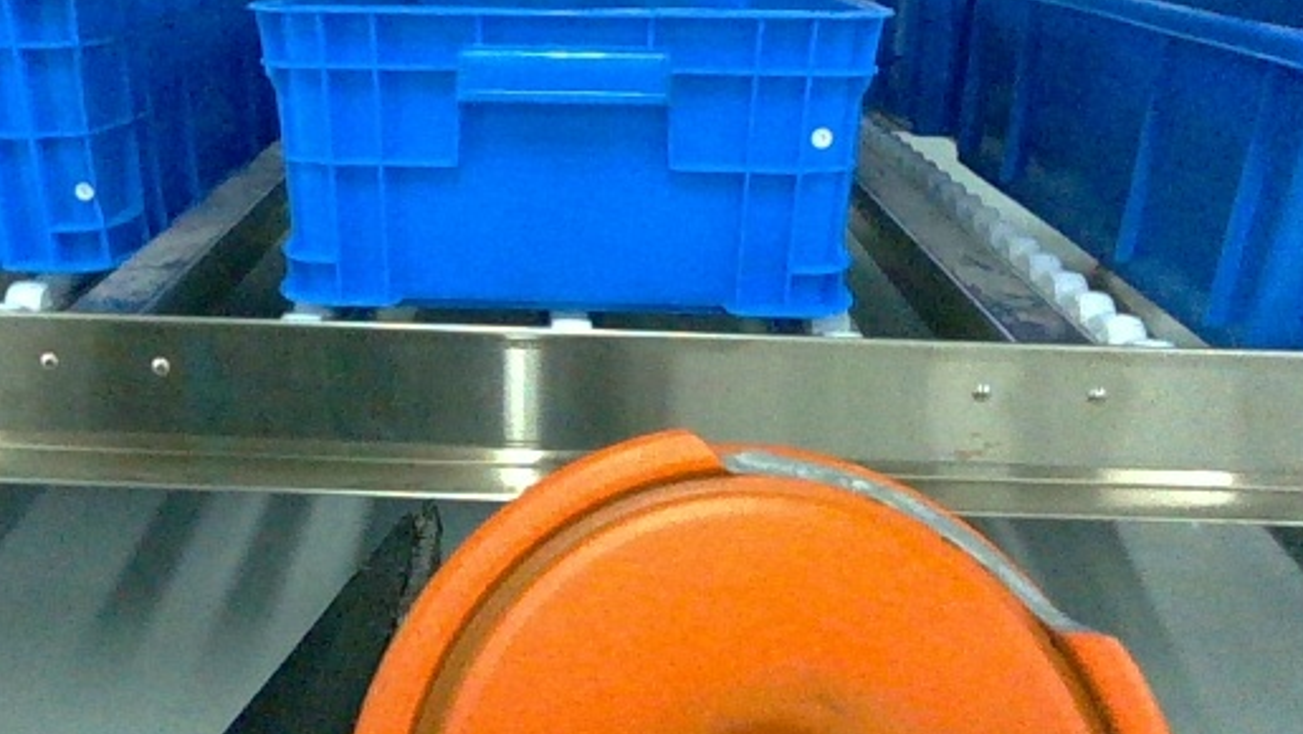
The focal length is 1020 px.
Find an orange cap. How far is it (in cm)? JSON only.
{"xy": [707, 669], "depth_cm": 6.6}
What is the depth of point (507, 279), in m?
0.564
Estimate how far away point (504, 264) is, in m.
0.560
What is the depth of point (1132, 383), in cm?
53.1
